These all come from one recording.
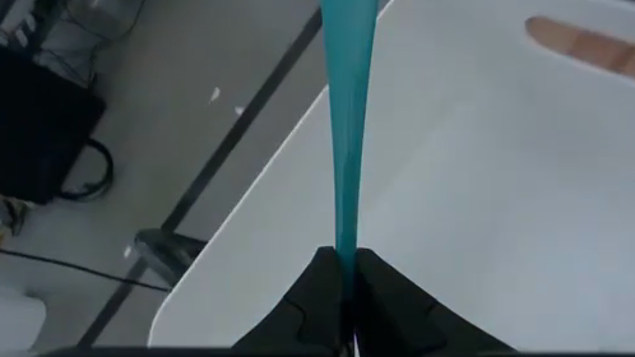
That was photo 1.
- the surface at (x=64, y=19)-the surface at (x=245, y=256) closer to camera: The surface at (x=245, y=256).
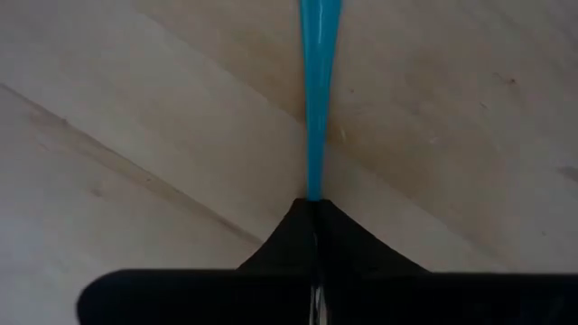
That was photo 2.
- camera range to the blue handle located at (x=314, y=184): 0.3 feet.
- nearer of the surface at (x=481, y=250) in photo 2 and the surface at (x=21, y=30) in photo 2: The surface at (x=21, y=30) in photo 2.
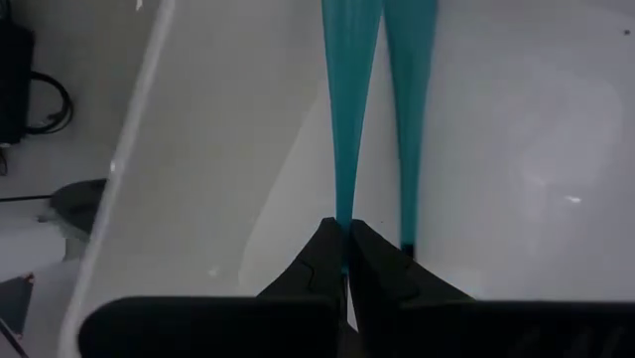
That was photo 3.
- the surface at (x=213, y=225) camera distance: 0.4 feet.
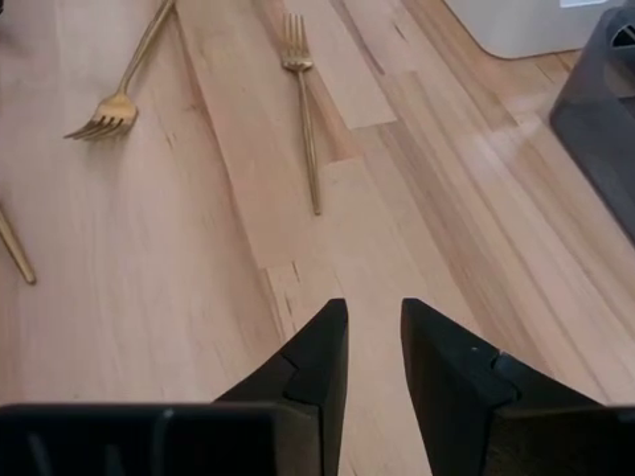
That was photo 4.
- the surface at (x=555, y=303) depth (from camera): 0.8 feet.
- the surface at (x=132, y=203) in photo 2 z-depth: 0.3 feet.
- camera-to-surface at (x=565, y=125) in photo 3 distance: 0.4 feet.
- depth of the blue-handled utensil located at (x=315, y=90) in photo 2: 0.3 feet.
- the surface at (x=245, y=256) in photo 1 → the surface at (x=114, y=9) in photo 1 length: 8.4 feet.
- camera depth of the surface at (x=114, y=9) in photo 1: 7.5 feet.
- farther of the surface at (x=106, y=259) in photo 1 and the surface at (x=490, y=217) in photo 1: The surface at (x=106, y=259) in photo 1.
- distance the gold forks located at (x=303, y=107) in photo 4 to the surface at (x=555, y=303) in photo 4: 0.7 feet.
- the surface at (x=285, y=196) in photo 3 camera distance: 0.5 feet.
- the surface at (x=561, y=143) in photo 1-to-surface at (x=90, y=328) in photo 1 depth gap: 4.5 feet.
